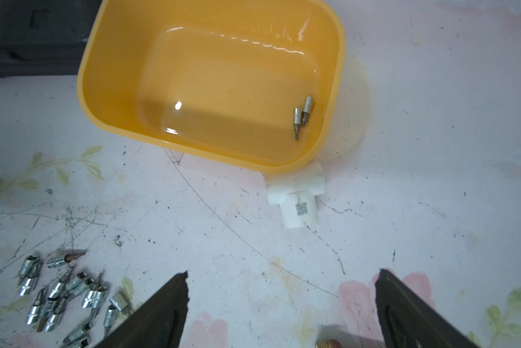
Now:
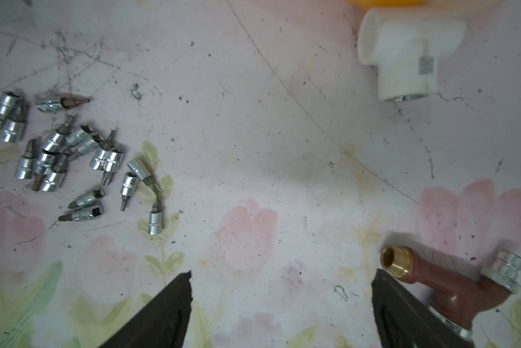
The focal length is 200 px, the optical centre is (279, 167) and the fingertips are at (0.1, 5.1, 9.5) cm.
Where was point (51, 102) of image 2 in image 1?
[58, 259]
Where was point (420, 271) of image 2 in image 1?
out of view
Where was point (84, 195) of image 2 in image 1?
[76, 330]
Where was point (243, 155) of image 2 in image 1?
[196, 277]
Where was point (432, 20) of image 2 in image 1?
[300, 179]
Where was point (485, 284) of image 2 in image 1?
out of view
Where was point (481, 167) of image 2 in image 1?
[380, 259]
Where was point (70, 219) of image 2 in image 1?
out of view
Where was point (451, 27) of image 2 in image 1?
[314, 181]
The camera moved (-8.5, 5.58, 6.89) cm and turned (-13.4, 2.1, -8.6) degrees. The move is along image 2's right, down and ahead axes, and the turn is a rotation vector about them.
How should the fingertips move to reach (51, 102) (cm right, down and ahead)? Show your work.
In image 1: (58, 259)
Lens distortion: small, but non-square pixels can throw off triangulation
Depth ~ 16.6 cm
Right of the camera ~ -19.0 cm
Down from the camera ~ -5.1 cm
Offset = (right, down, depth) - fingertips = (-19.0, -5.1, 16.6) - (0.1, 5.1, 9.5) = (-19.1, -10.2, 7.1) cm
Between the fingers? no
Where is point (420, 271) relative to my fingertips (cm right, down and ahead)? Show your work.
In image 1: out of view, so can't triangulate
Depth ~ 16.1 cm
Right of the camera ~ 11.3 cm
Down from the camera ~ 7.8 cm
Offset = (right, down, depth) - fingertips = (11.3, 7.8, 16.1) - (0.1, 5.1, 9.5) = (11.2, 2.7, 6.6) cm
Between the fingers? no
